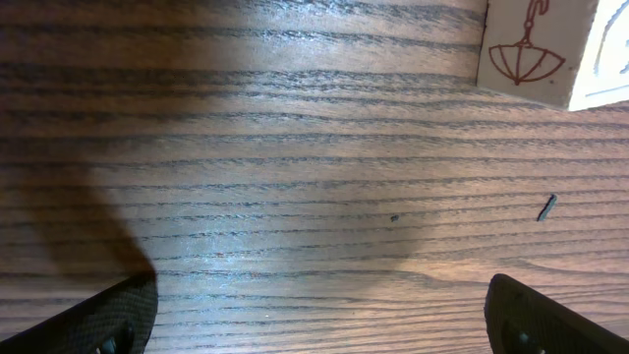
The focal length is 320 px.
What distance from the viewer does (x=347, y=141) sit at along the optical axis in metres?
0.097

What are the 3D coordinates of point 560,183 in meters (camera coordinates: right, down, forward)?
(0.106, 0.002, 0.137)

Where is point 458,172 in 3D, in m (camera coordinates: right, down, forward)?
(0.052, -0.002, 0.116)

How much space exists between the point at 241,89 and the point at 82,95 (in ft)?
0.117

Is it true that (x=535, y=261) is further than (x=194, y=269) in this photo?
Yes

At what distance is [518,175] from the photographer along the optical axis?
12.7 cm

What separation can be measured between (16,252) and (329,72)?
0.311 feet

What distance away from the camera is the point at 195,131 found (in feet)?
0.272

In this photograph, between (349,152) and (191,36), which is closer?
(191,36)

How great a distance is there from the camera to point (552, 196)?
0.456 feet

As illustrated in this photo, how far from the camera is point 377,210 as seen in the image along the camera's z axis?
11.2 cm

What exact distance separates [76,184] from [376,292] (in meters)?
0.109

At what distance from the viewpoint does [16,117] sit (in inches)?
2.76

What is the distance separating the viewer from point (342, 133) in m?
0.096

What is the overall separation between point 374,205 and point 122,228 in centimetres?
7.8

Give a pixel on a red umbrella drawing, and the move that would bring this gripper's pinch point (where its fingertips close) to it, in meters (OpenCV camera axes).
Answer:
[525,61], offset (0.055, -0.064, -0.014)

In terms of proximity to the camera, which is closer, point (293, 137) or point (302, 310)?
point (293, 137)

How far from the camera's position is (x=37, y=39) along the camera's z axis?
66mm
